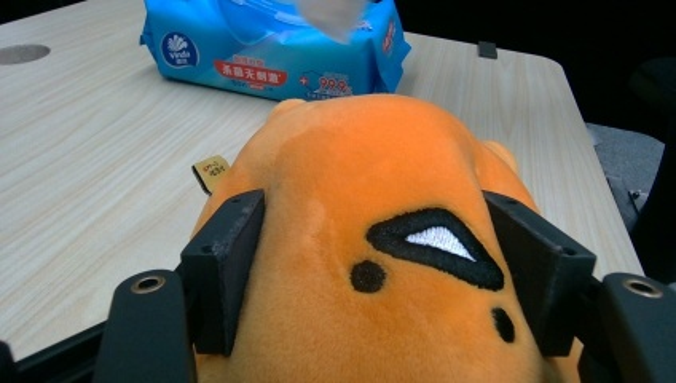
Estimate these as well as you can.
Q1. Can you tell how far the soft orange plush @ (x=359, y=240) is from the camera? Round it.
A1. 7 centimeters

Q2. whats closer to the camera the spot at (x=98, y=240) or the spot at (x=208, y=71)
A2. The spot at (x=98, y=240)

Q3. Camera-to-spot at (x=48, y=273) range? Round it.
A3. 16 centimeters

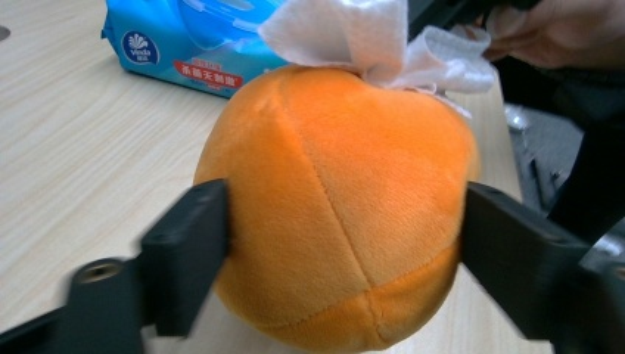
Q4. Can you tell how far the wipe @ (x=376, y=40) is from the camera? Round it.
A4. 10 centimeters

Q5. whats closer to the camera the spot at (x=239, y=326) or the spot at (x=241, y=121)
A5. The spot at (x=241, y=121)

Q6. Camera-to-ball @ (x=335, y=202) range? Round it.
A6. 8 centimeters

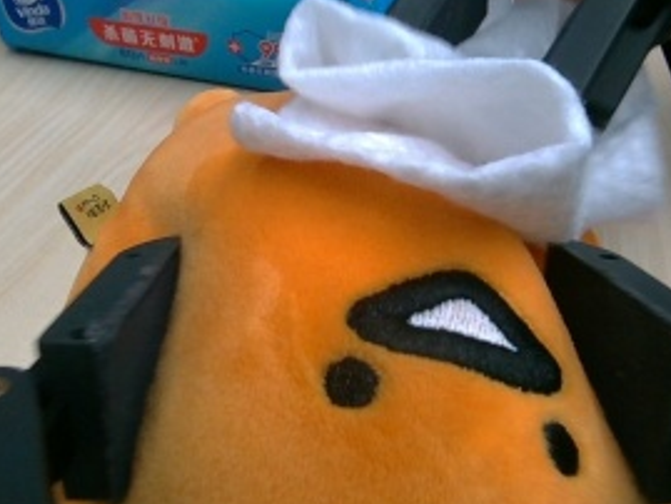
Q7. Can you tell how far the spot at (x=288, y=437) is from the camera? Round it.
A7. 6 centimeters

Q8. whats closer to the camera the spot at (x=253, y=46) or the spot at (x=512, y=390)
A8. The spot at (x=512, y=390)

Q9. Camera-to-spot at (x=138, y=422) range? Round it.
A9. 7 centimeters

